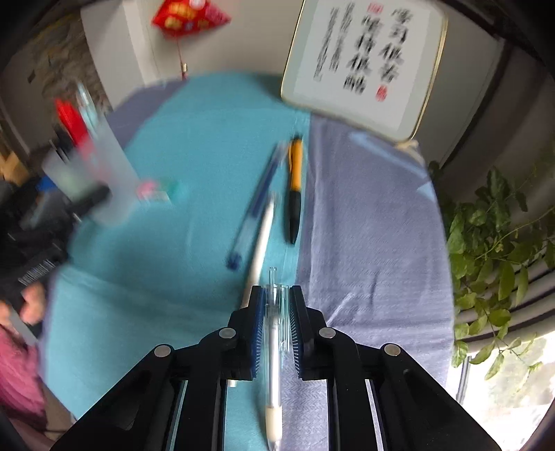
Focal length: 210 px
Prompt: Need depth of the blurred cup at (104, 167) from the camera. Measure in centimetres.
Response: 13.1 centimetres

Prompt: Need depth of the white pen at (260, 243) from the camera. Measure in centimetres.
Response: 16.3 centimetres

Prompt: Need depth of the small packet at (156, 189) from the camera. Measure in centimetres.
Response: 18.1 centimetres

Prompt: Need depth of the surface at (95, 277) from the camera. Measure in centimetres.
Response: 14.7 centimetres

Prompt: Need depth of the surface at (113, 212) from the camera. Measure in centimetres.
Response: 16.3 centimetres

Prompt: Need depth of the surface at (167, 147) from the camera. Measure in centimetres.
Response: 22.4 centimetres

